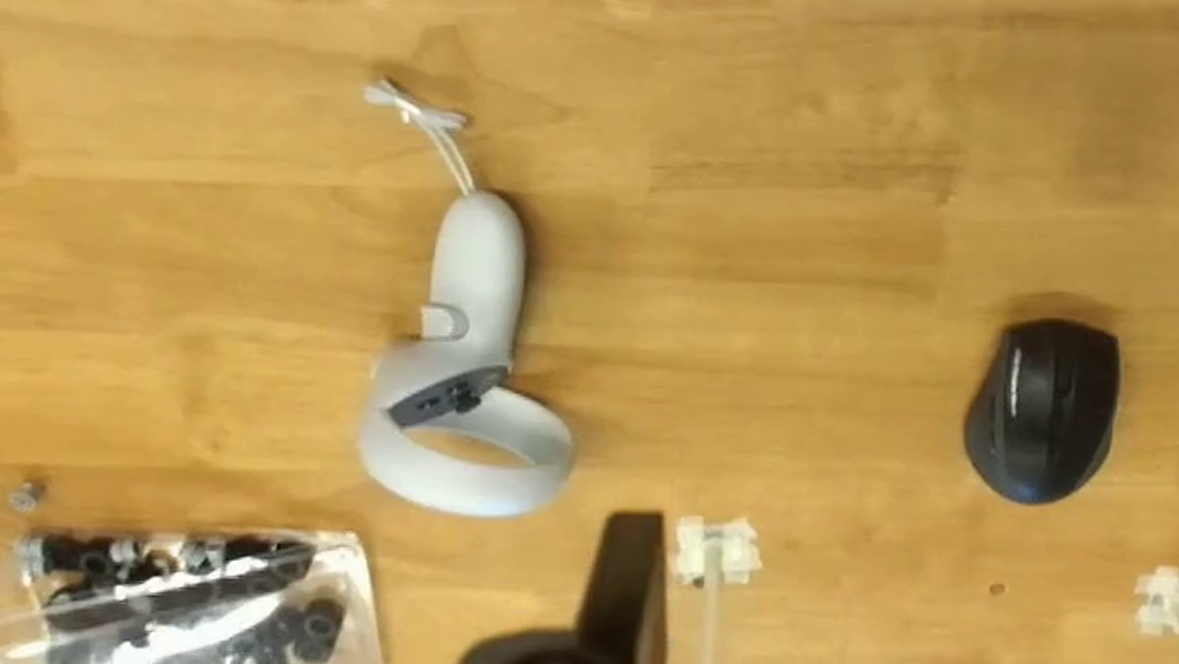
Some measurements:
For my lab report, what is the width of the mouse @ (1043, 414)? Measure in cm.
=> 6.6cm, roughly.
